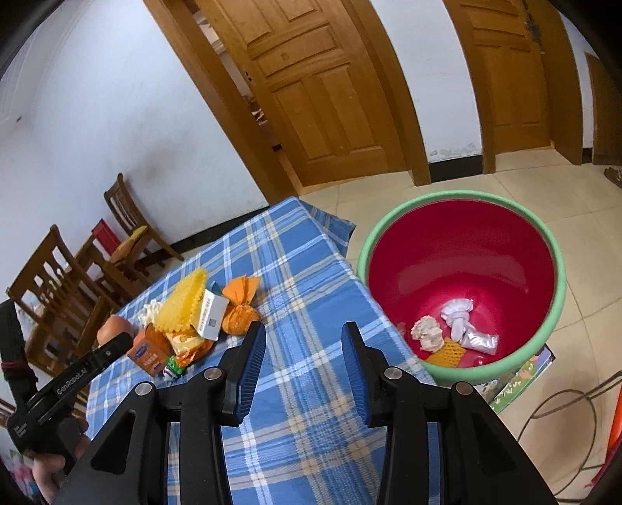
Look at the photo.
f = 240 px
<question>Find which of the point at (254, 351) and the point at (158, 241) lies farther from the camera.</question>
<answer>the point at (158, 241)</answer>
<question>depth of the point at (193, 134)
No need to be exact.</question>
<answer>~1.2m</answer>
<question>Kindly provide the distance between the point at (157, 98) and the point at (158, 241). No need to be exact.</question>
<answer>~1.1m</answer>
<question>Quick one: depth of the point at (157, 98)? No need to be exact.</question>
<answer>~1.0m</answer>
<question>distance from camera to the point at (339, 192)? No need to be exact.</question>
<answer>~1.5m</answer>
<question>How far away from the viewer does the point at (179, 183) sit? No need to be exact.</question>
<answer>~1.4m</answer>
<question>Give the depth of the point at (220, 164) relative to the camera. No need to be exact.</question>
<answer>~1.3m</answer>
